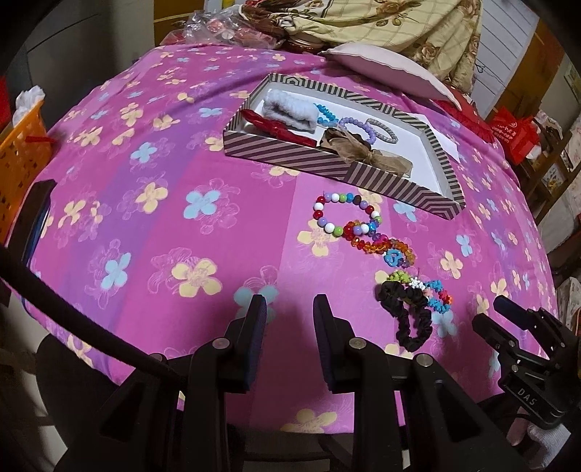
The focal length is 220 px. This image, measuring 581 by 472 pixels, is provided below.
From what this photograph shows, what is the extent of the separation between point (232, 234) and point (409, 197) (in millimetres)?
219

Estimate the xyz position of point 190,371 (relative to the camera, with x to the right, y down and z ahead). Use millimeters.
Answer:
(-34, 43, 61)

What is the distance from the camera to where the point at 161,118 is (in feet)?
0.868

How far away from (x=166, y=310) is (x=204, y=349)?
0.371ft

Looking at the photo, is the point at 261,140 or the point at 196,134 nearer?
the point at 261,140

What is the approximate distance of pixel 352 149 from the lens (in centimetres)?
22.0

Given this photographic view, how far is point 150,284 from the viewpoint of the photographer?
165 millimetres

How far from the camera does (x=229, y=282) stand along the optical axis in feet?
0.596

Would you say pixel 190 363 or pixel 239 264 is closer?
pixel 190 363

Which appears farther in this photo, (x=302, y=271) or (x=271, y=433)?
(x=302, y=271)

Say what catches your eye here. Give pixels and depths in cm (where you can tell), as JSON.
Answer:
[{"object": "shallow striped box", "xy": [290, 154], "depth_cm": 23.4}, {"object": "orange basket", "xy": [20, 145]}, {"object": "brown gauzy bow", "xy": [363, 149], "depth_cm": 22.6}, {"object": "black scrunchie", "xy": [410, 316], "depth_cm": 19.3}, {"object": "pink flowered sheet", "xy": [152, 153], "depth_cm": 23.5}, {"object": "pale fluffy band", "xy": [288, 110]}]

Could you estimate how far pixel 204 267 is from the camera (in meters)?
0.183

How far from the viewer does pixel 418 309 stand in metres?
0.182

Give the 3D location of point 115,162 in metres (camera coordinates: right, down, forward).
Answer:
(-0.238, -0.111, 0.218)

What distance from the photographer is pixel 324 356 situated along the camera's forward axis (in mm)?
82

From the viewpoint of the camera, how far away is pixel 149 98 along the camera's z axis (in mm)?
307

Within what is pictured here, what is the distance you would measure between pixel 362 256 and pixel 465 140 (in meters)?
0.616

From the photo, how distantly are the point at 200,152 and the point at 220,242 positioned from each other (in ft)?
0.435
